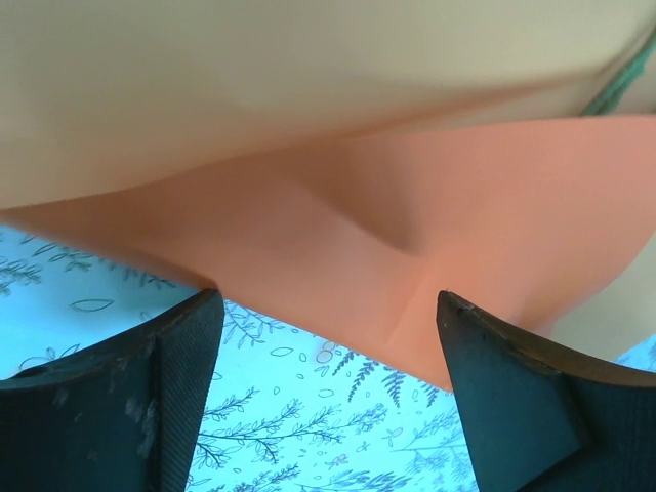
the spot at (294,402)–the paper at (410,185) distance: 12.1 cm
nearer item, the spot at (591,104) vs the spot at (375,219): the spot at (375,219)
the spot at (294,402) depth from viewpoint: 20.2 cm
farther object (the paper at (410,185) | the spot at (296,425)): the spot at (296,425)
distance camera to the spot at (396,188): 16.6 cm
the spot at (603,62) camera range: 18.6 cm
